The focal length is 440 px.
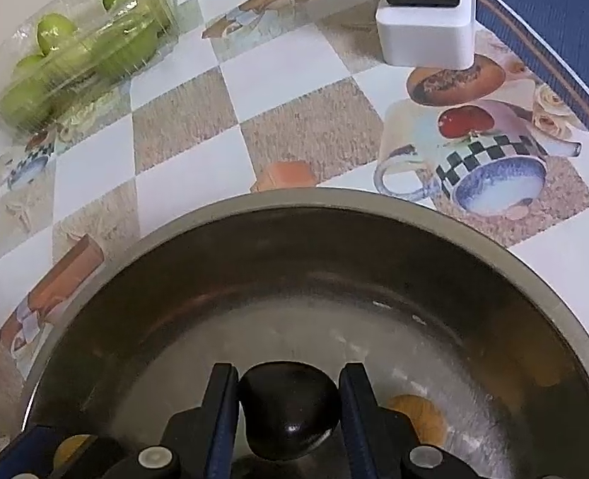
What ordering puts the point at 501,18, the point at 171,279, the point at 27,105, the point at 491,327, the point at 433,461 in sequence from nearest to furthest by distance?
the point at 433,461, the point at 491,327, the point at 171,279, the point at 501,18, the point at 27,105

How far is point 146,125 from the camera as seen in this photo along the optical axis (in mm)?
255

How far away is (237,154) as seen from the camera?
218 mm

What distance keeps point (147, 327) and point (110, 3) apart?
29.0cm

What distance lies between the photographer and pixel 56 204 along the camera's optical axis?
0.826 ft

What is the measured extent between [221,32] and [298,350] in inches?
8.88

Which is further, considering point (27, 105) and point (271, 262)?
point (27, 105)

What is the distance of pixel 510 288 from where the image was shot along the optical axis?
0.118m

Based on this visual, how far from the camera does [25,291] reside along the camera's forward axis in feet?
0.746

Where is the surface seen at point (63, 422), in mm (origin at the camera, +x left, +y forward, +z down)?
(102, 161, 80)

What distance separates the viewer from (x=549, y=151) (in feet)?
0.540

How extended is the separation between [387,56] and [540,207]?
11.3cm

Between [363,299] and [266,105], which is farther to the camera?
[266,105]

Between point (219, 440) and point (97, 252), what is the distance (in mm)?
168

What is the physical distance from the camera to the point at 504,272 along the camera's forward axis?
119 millimetres

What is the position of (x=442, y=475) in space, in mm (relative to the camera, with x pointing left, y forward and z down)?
(-28, 70, 44)

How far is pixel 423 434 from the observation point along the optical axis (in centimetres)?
11.6

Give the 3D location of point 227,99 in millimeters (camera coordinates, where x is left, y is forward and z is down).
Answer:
(38, 241, -82)

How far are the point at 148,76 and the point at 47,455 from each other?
0.250 m

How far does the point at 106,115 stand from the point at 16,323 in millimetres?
153

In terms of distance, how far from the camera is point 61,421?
0.525 ft

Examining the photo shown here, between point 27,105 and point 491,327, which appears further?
point 27,105

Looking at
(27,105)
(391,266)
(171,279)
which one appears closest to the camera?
(391,266)
